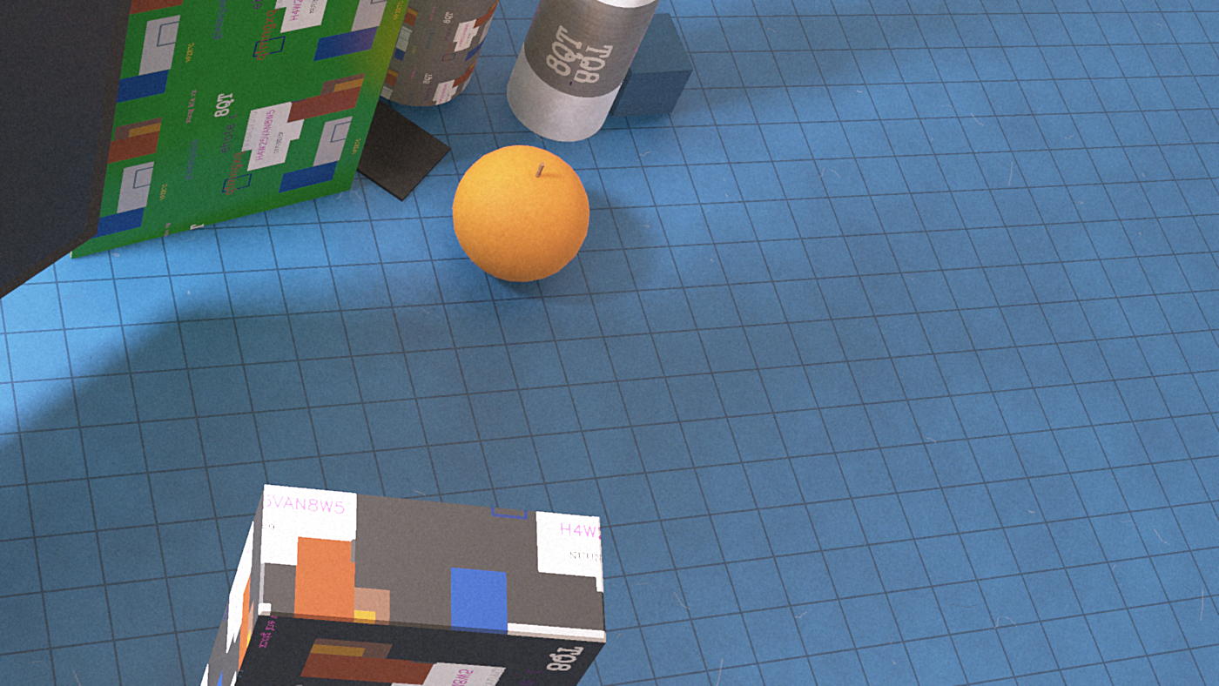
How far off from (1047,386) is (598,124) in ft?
0.98

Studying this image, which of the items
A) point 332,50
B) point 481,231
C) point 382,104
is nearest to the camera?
point 332,50

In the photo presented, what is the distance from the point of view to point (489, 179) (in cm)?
103.7

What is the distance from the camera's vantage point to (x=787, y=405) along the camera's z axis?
109.1cm

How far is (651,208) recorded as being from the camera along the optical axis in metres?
1.14

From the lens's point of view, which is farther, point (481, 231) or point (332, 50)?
point (481, 231)

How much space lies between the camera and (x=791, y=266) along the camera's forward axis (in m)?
1.15

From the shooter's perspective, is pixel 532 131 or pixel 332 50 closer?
pixel 332 50

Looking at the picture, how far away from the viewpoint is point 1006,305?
3.866 ft

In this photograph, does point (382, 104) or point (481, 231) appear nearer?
point (481, 231)

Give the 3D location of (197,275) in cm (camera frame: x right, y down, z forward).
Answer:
(-21.1, -3.4, 102.5)

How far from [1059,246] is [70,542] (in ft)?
2.02

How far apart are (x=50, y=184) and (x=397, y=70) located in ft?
0.93

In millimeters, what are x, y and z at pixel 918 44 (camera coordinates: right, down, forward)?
(197, -190, 1278)

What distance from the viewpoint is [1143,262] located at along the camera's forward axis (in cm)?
123.1

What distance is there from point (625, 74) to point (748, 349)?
170 millimetres

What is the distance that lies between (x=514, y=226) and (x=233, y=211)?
5.80 inches

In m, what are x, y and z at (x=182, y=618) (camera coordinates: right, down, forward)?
(-0.196, 0.127, 0.922)

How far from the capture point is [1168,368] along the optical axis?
1.19 m

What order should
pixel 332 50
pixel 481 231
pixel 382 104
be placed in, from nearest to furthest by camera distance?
pixel 332 50
pixel 481 231
pixel 382 104

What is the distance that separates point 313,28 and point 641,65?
254 millimetres

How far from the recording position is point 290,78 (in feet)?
3.18

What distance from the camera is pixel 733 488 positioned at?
105.1 centimetres
